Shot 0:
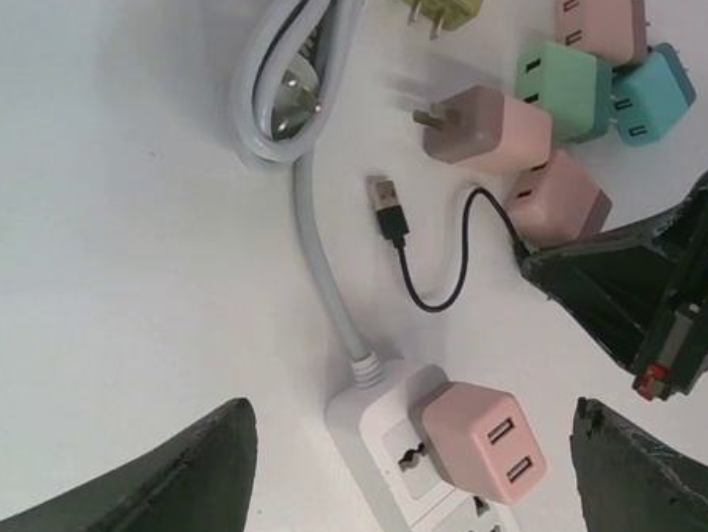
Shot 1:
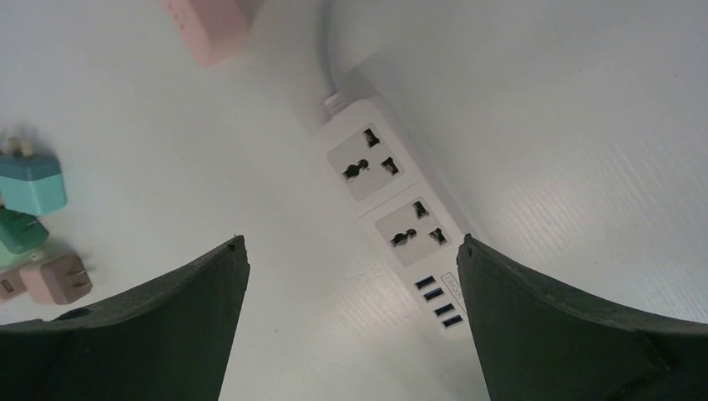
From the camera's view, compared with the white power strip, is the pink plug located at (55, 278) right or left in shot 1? left
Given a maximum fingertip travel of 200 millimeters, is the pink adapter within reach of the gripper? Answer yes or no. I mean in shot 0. yes
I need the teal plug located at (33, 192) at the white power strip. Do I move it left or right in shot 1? right
